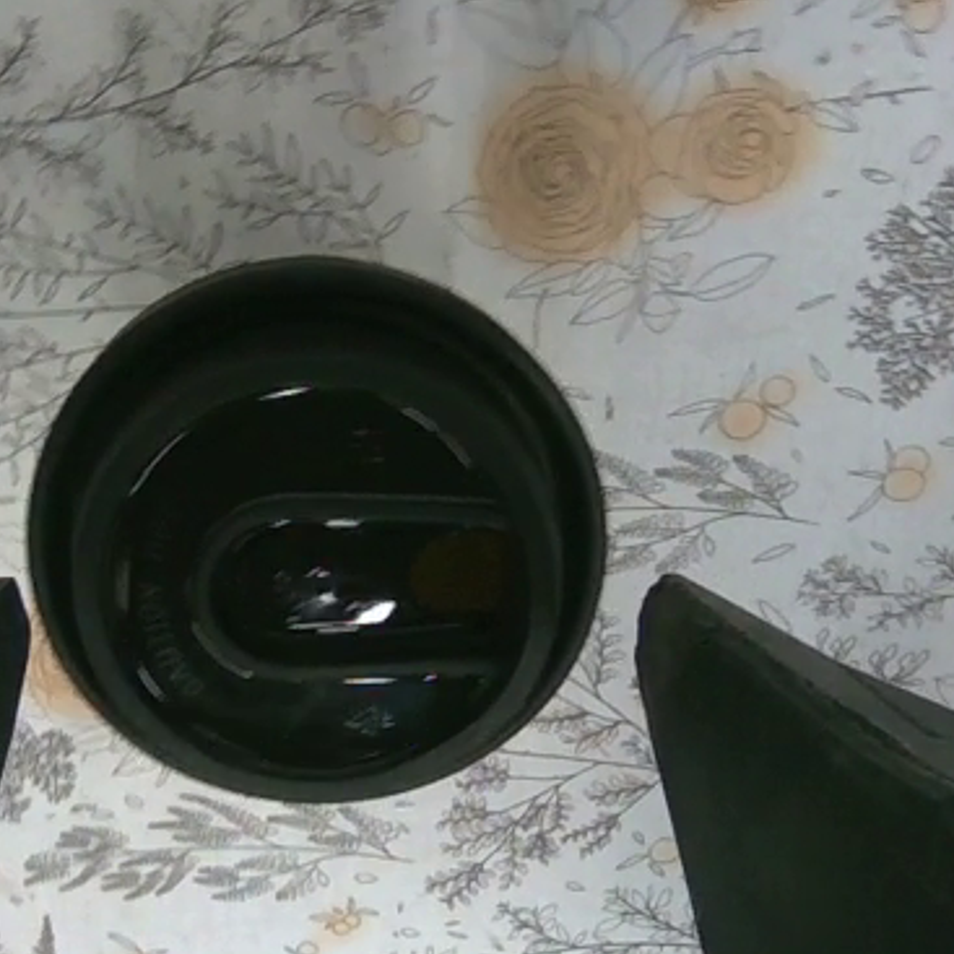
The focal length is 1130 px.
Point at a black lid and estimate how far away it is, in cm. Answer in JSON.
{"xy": [318, 518], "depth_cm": 15.9}
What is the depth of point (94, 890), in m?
0.33
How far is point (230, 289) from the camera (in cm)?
16.2
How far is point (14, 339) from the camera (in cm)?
27.4
